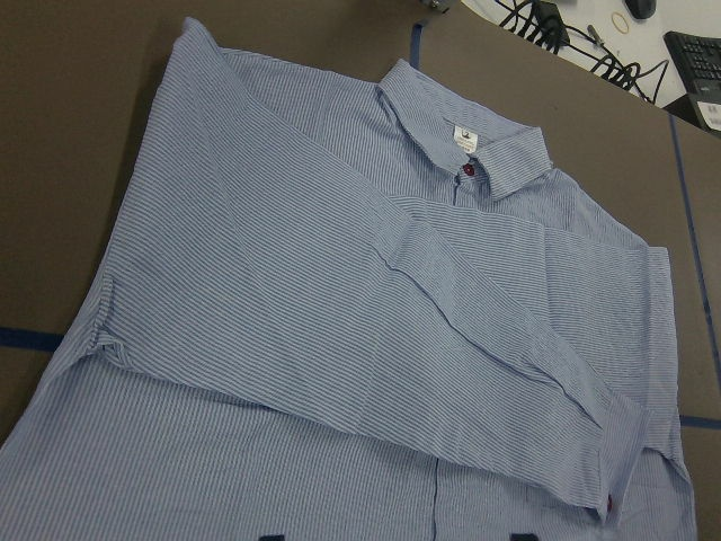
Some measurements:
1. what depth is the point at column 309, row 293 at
Approx. 35.9 centimetres
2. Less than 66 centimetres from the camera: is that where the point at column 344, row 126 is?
Yes
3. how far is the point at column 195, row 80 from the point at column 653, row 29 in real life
Approx. 96.5 centimetres
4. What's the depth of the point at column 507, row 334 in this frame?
Approx. 43.5 centimetres
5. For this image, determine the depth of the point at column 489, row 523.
Approx. 37.6 centimetres
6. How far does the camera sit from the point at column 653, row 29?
Approx. 98.4 centimetres
